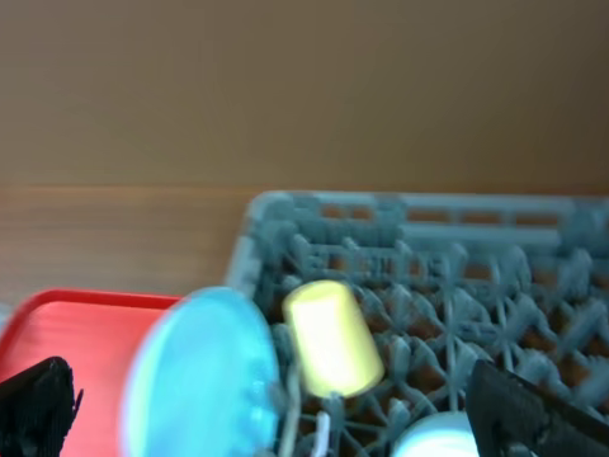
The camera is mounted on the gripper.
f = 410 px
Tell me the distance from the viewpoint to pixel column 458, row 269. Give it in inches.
Around 19.0 inches.
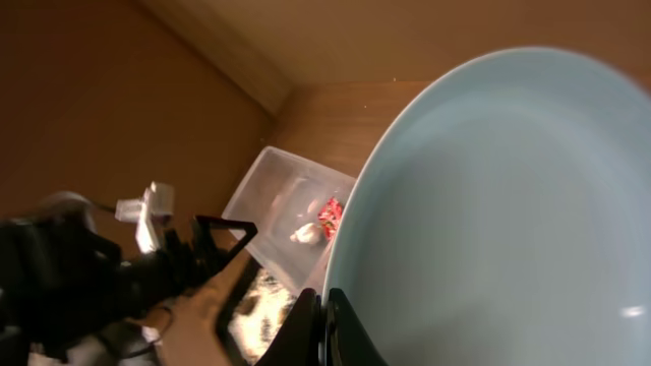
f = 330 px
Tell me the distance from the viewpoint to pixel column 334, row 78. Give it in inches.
Around 31.5 inches.
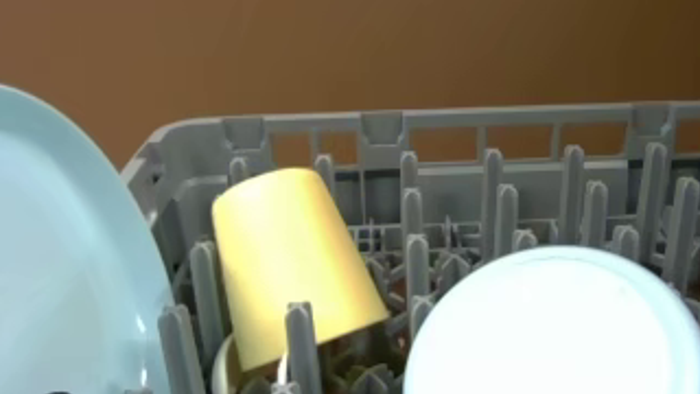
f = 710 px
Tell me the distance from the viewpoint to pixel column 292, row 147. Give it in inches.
Around 19.9 inches.
